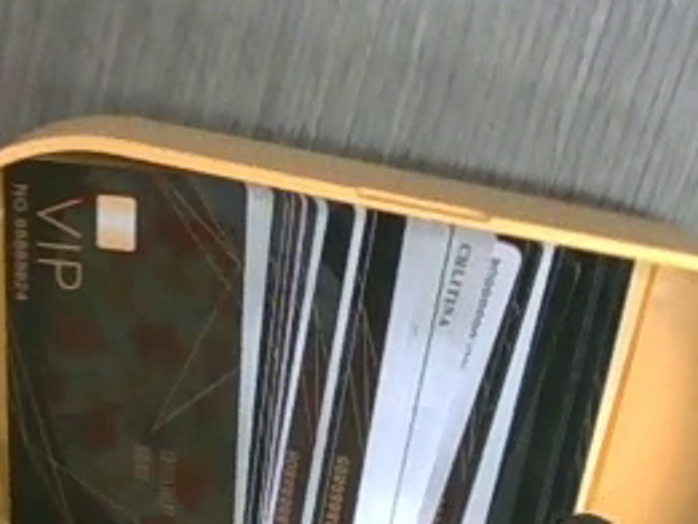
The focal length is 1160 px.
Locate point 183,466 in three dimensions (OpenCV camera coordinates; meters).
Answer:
(-0.035, 0.044, 0.241)

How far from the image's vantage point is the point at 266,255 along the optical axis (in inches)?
9.12

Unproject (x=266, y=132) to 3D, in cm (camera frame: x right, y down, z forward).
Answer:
(-1.8, -2.7, 25.1)

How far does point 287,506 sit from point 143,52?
0.334 ft

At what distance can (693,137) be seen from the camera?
25.9cm

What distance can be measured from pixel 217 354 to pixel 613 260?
0.083 meters

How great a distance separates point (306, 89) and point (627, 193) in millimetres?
74

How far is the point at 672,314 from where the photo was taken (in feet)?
0.867

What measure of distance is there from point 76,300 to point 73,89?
0.045m

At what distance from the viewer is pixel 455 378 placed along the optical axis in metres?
0.245

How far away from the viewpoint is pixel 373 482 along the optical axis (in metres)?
0.249

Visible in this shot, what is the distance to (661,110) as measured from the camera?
25.7cm

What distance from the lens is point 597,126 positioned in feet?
0.843

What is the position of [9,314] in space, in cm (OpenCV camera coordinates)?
(-7.2, 1.1, 24.1)

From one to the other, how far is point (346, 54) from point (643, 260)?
75 millimetres

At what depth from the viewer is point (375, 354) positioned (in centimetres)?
24.2

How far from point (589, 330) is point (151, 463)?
0.096 metres

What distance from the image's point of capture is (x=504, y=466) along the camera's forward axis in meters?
0.251
